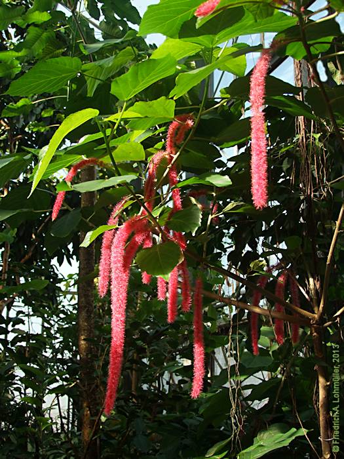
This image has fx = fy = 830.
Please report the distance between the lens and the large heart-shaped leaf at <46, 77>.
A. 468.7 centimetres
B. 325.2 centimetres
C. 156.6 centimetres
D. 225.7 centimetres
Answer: C
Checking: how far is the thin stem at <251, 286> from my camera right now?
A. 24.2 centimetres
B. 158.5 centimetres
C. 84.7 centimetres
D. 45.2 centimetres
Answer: B
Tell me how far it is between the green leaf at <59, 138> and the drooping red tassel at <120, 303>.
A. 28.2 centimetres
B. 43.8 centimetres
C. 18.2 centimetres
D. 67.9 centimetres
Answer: A
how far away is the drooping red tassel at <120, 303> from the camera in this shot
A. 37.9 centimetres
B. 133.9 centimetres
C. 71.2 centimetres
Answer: B
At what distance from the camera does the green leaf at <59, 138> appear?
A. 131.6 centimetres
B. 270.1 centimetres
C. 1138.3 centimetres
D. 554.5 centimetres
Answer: A
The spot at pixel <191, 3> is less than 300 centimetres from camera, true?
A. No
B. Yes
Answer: B
